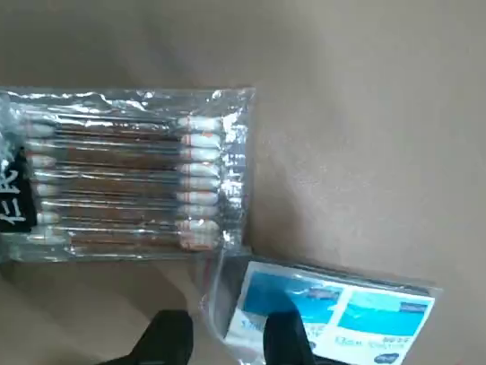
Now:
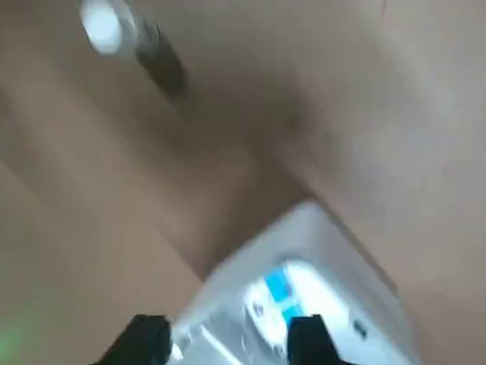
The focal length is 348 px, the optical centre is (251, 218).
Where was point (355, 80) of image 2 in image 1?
out of view
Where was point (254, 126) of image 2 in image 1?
out of view
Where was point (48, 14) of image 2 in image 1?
out of view
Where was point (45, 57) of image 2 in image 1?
out of view
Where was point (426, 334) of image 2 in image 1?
out of view
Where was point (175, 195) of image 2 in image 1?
out of view
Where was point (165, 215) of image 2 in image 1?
out of view
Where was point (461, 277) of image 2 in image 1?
out of view
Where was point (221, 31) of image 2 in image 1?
out of view
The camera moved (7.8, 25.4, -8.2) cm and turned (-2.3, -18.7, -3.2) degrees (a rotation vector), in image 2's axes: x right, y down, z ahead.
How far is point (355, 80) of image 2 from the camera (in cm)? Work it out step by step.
Match in image 1: out of view, so can't triangulate
Estimated depth ≈ 26.6 cm
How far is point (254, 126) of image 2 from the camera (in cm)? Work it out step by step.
Match in image 1: out of view, so can't triangulate
Estimated depth ≈ 29.8 cm
